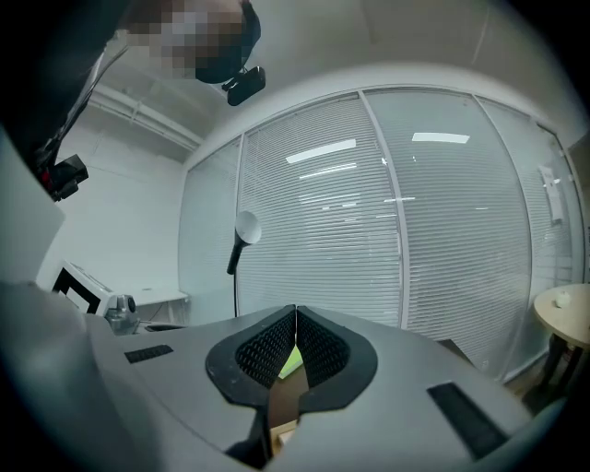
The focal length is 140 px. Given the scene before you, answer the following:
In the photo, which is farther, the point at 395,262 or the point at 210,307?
the point at 210,307

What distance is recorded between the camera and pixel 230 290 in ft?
3.173

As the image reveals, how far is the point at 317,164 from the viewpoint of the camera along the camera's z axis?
80.1cm

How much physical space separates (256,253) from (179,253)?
1211 millimetres

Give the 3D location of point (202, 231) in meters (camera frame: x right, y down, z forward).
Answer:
(-0.891, -0.048, 1.186)

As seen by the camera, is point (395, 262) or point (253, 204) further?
point (253, 204)

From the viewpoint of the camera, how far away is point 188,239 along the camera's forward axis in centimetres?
128.9

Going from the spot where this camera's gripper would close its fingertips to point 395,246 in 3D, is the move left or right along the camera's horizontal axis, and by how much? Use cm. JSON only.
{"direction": "right", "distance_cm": 49.5}

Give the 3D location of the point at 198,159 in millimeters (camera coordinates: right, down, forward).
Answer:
(-1214, -961, 1407)

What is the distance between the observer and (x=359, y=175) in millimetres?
697

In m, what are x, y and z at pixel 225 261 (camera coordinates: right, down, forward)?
(-0.551, 0.191, 1.016)

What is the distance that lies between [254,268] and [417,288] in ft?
3.082

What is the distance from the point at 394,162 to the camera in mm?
620

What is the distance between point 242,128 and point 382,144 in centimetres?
125.4

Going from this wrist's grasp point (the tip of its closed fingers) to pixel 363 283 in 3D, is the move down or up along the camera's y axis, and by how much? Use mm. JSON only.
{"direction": "down", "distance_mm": 181}

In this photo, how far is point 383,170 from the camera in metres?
0.648

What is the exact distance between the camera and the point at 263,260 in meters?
0.882

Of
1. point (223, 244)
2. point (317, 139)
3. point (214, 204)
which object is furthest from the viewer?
point (214, 204)

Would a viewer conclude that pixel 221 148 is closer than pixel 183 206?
Yes

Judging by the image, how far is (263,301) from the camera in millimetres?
854

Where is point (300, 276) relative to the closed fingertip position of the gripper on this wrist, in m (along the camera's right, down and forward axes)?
(0.035, 0.169, 0.667)

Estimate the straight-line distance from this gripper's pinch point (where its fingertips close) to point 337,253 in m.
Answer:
0.643

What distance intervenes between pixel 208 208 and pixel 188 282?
82.1cm

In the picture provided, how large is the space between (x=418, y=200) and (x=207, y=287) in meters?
1.627

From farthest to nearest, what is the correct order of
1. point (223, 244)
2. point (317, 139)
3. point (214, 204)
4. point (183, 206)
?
point (183, 206)
point (214, 204)
point (223, 244)
point (317, 139)

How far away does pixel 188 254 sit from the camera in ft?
4.149

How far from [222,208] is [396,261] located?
1.271 meters
